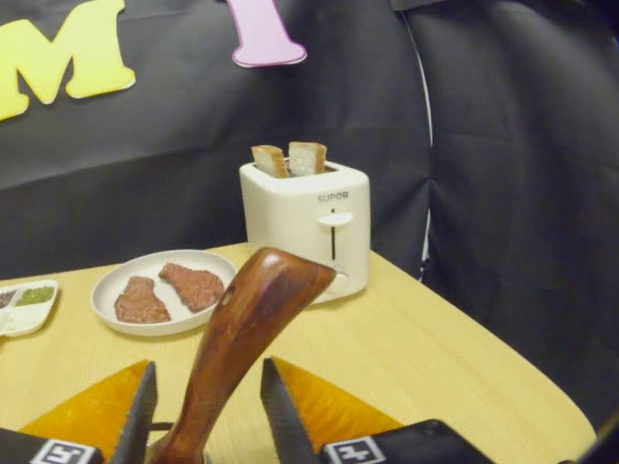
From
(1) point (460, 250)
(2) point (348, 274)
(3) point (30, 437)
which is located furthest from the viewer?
(1) point (460, 250)

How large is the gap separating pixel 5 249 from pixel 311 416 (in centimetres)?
70.1

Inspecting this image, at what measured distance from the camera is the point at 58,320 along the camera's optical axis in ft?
0.976

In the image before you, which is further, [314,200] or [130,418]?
[314,200]

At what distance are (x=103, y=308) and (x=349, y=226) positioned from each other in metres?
0.311

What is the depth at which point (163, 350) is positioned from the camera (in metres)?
0.277

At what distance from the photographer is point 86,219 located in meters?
0.515

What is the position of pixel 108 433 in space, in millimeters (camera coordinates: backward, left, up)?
(-66, 55, -73)

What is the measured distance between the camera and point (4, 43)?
0.320 m

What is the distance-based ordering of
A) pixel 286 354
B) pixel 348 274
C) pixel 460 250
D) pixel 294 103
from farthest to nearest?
pixel 460 250 > pixel 294 103 > pixel 348 274 > pixel 286 354

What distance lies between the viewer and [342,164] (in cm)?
75.6

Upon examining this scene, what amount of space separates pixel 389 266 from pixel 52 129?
26.14 inches

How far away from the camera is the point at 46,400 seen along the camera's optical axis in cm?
17.4

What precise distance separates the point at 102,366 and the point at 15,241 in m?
0.460

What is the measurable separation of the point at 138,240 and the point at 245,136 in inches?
13.06

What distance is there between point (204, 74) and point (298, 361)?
59.7cm

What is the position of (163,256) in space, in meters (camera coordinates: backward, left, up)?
(-0.451, 0.221, -0.043)

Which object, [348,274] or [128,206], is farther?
[128,206]

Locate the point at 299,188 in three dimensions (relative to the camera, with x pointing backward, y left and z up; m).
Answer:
(-0.322, 0.009, 0.049)

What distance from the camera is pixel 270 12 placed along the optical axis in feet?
1.844

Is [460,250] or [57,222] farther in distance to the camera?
[460,250]

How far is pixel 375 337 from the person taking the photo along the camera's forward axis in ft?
1.041

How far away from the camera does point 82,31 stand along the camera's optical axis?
41.1 centimetres
